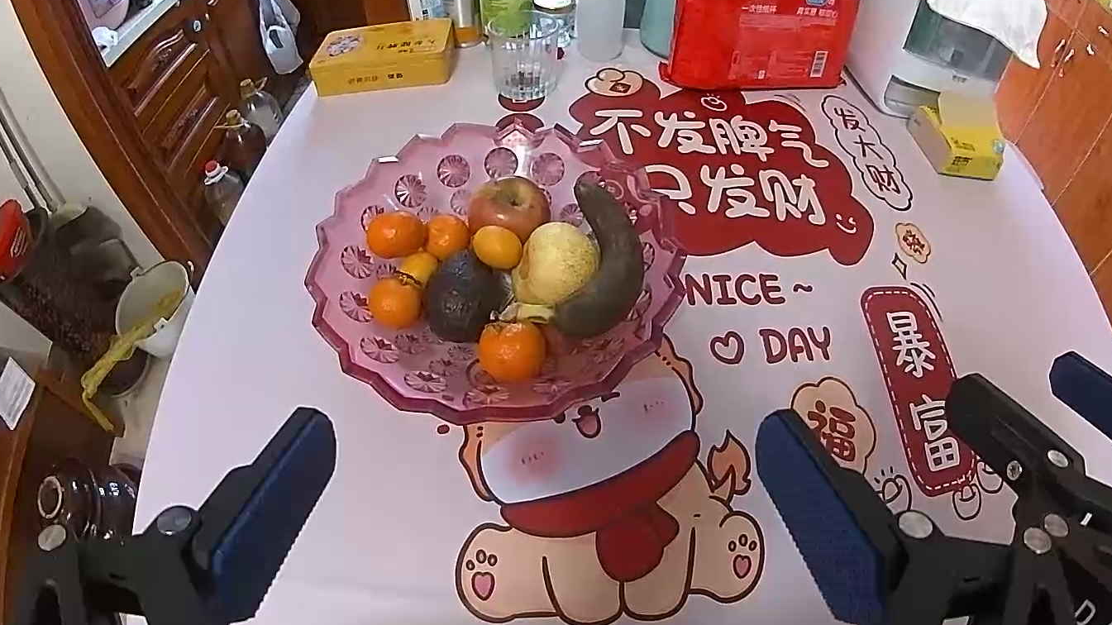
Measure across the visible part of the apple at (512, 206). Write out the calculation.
True size ~ 6.5 cm
Edges: (470, 199), (551, 214)
Size in the image = sqrt((551 - 470)**2 + (214 - 199)**2) = 82 px
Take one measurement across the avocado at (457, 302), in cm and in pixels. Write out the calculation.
True size ~ 6.3 cm
Edges: (435, 333), (486, 264)
Size in the image = sqrt((486 - 435)**2 + (333 - 264)**2) = 86 px
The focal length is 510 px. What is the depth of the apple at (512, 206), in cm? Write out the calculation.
Distance from the camera = focal length * true size / size in the image = 510 * 6.5 / 82 = 40.4 cm
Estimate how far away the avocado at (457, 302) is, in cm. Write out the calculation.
Distance from the camera = focal length * true size / size in the image = 510 * 6.3 / 86 = 37.4 cm
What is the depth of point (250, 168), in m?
1.389
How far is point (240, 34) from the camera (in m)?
1.390
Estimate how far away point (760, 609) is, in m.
0.263
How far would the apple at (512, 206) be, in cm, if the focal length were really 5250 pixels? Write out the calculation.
Distance from the camera = focal length * true size / size in the image = 5250 * 6.5 / 82 = 416.2 cm
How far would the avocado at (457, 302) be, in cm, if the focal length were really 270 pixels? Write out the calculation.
Distance from the camera = focal length * true size / size in the image = 270 * 6.3 / 86 = 19.8 cm
